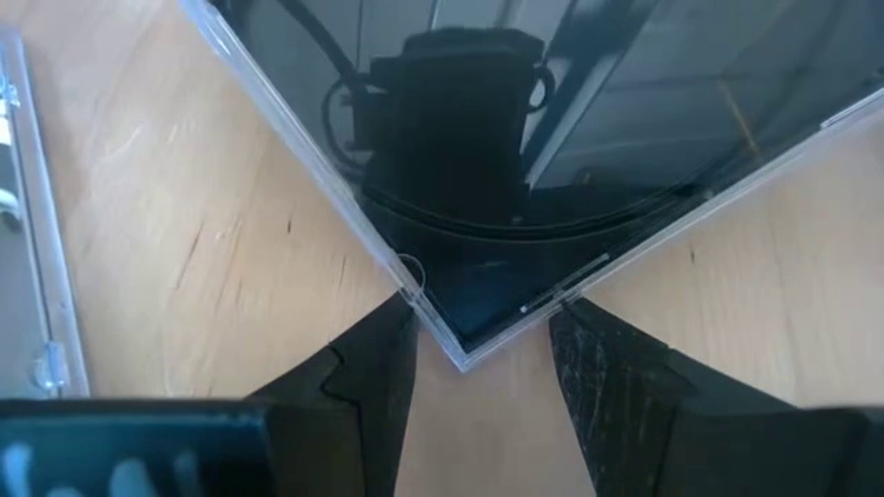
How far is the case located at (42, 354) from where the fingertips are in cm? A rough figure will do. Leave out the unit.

10

